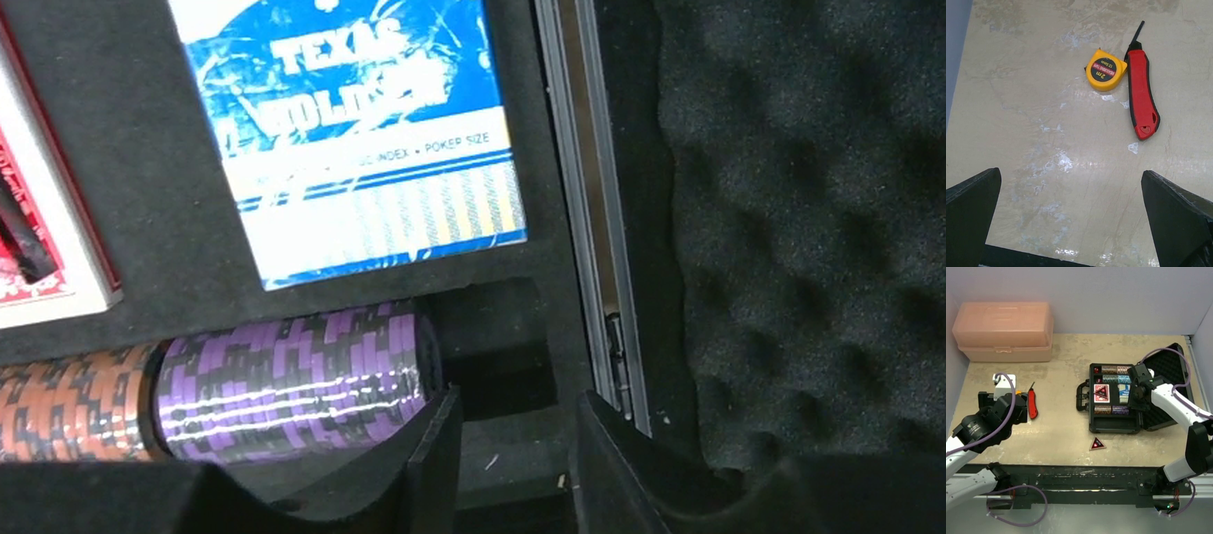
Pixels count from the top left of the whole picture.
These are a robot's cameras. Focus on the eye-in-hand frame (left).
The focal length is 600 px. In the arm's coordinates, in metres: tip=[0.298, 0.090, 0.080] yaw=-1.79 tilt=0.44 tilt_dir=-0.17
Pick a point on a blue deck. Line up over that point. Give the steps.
Blue deck: at (345, 92)
Spot straight below the gripper: (521, 332)
Gap right in the image ≈ -0.038 m
Gap up in the image ≈ 0.073 m
Image right, in the arm's axes = (cos(yaw), sin(yaw)) = (cos(-1.79), sin(-1.79)) = (-0.217, -0.976)
Image up, in the arm's axes = (-sin(yaw), cos(yaw)) = (0.976, -0.217)
Move = gap right × image right + gap up × image up = -0.038 × (-0.217, -0.976) + 0.073 × (0.976, -0.217) = (0.079, 0.021) m
Target = tip + move = (0.298, 0.090) + (0.079, 0.021) = (0.377, 0.111) m
Distance to move = √(0.079² + 0.021²) = 0.082 m
Lined up to begin with (within 0.02 m)? 0.082 ≥ 0.02, so no
